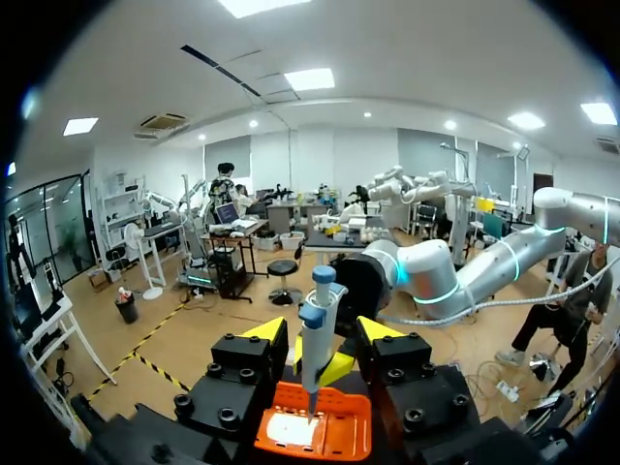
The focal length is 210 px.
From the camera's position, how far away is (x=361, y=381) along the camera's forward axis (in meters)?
0.424

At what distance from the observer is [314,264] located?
9.771ft

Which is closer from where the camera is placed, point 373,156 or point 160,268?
point 160,268

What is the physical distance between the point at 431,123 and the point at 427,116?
48.8 cm

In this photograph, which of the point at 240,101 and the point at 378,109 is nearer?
the point at 240,101

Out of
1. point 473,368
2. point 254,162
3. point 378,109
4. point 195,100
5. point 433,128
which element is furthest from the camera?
point 254,162

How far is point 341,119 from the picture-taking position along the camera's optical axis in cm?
388.8

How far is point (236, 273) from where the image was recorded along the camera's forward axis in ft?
8.207

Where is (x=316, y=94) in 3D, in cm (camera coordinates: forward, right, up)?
(267.8, -5.4, 237.9)

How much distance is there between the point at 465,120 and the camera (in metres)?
2.705

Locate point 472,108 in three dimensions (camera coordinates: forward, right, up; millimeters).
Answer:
(2177, 2588, 2285)

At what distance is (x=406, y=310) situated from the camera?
187.2 centimetres

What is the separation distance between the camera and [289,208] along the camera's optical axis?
3704 mm

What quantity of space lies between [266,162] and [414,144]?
3.731 meters

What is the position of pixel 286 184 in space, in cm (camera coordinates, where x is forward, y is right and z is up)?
(493.7, -83.0, 144.5)

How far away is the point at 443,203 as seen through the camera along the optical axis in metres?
3.124

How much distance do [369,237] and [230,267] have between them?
5.906ft

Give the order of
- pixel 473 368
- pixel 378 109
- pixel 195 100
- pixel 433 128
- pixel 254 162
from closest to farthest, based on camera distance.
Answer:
pixel 473 368 → pixel 195 100 → pixel 378 109 → pixel 433 128 → pixel 254 162

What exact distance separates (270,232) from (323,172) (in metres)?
1.941

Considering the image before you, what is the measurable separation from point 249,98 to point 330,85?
1.265m

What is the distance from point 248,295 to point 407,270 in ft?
6.961

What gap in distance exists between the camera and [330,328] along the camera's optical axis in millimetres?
162

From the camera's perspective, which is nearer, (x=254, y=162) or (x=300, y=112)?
(x=300, y=112)
